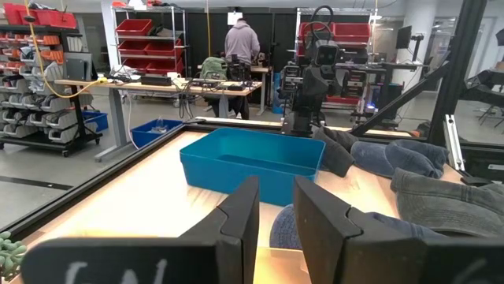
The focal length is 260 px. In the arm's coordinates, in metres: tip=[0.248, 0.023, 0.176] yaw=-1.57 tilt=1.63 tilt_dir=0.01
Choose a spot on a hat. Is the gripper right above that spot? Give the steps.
Hat: pixel (450, 207)
Going straight down, the gripper lands: below the image
Offset right in the image ≈ 0.283 m
Offset up in the image ≈ 0.227 m
Image right, in the arm's axes = (cos(yaw), sin(yaw)) = (cos(-1.57), sin(-1.57)) = (0.001, -1.000)
Image up, in the arm's axes = (-sin(yaw), cos(yaw)) = (1.000, 0.001)
Move = offset right × image right + offset up × image up = 0.283 × (0.001, -1.000) + 0.227 × (1.000, 0.001) = (0.227, -0.283) m
Goal = tip + move = (0.248, 0.023) + (0.227, -0.283) = (0.475, -0.260) m
Length of the move = √(0.227² + (-0.283)²) = 0.363 m
Lined up (within 0.02 m)? 0.363 ≥ 0.02, so no
